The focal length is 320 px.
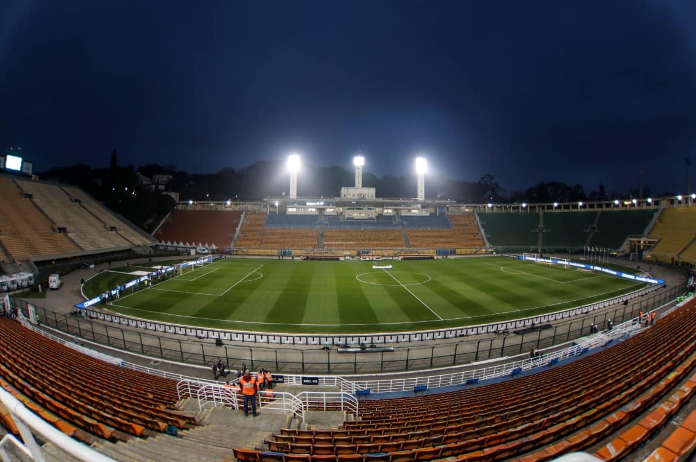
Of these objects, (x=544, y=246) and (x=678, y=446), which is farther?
(x=544, y=246)

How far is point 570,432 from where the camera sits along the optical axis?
5453 mm

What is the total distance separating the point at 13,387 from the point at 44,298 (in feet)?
91.5

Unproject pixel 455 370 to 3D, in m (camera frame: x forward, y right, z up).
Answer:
(16.27, 5.55, -7.18)

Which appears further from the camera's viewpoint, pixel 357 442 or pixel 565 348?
pixel 565 348

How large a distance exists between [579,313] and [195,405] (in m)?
26.1

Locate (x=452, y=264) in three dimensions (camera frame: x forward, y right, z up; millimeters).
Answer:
(46531, 15346, -4920)

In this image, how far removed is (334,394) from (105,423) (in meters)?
9.08

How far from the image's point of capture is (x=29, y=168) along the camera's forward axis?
172 ft

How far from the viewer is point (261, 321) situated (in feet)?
72.8

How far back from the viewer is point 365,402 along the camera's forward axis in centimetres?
1169

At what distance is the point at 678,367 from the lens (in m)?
6.78

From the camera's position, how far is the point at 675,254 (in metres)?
43.5

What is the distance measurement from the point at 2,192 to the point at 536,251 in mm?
84613

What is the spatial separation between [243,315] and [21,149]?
54692mm

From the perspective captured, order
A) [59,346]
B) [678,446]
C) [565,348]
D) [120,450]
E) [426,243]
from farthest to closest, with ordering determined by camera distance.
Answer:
1. [426,243]
2. [565,348]
3. [59,346]
4. [120,450]
5. [678,446]

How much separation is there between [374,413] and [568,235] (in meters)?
66.2

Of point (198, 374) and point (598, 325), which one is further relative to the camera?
point (598, 325)

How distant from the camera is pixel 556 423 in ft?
20.0

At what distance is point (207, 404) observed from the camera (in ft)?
35.4

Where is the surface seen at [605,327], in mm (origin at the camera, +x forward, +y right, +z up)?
(20906, 16995, -6404)

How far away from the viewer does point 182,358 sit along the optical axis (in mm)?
16547

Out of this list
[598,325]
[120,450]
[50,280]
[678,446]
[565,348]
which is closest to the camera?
[678,446]
